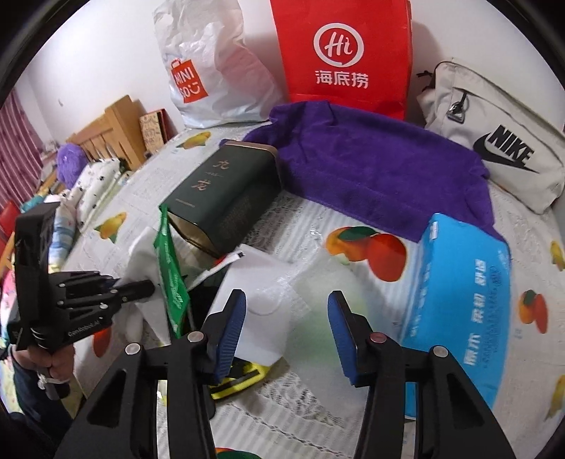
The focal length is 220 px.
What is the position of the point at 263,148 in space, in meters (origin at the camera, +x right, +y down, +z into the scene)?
(-0.025, -0.100, 0.220)

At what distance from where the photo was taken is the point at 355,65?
0.845ft

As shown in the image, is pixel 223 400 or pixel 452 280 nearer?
pixel 452 280

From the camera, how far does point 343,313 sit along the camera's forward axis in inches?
3.64

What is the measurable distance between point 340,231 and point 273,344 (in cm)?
13.3

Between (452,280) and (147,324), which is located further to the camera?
(147,324)

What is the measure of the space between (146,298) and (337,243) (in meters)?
0.204

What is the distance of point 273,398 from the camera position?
13.7 centimetres

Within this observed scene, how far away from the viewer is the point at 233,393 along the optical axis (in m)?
0.138

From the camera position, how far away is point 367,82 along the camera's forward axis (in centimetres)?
27.2

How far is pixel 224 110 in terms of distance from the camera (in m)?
0.362

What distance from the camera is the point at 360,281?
186 mm

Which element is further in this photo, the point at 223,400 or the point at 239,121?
the point at 239,121

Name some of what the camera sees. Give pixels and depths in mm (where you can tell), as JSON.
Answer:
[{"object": "clear plastic bag", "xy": [318, 282]}, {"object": "blue tissue pack", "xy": [463, 304], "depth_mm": 103}]

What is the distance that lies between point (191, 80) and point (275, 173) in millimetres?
292

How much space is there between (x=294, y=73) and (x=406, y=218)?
0.338m

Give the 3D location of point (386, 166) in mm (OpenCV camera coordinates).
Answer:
(135, -101, 264)

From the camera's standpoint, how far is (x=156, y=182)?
333 millimetres
